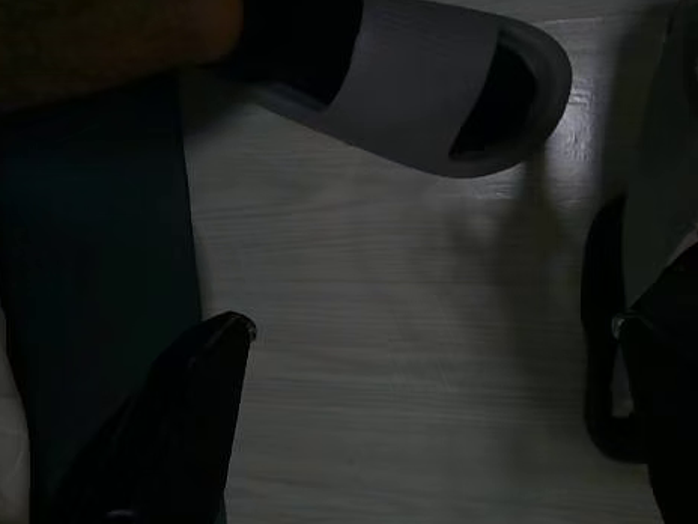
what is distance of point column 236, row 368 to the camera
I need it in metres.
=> It's 0.101 metres away.
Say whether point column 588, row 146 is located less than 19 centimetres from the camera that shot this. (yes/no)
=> no
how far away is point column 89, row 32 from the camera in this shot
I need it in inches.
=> It's 10.2 inches away.
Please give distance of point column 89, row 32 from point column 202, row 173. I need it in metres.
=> roughly 0.233 metres
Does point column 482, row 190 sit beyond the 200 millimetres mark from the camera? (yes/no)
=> yes
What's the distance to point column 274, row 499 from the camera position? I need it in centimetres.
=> I'd estimate 55.3 centimetres.
